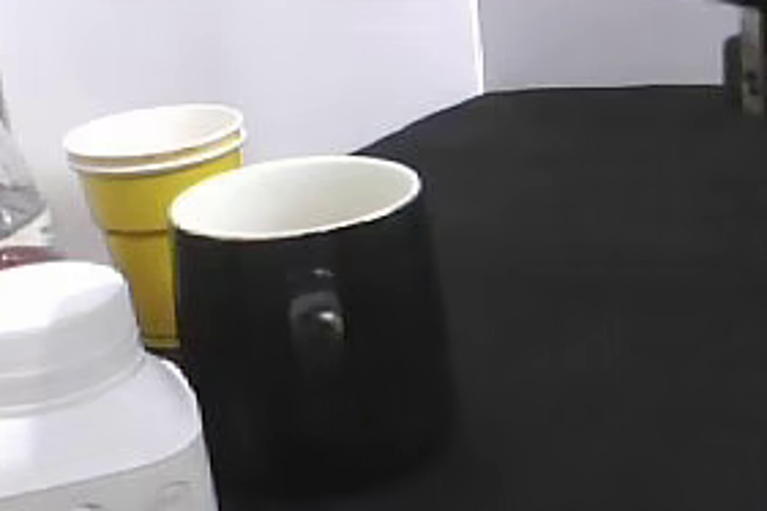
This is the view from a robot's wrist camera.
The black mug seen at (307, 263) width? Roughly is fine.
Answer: around 0.08 m
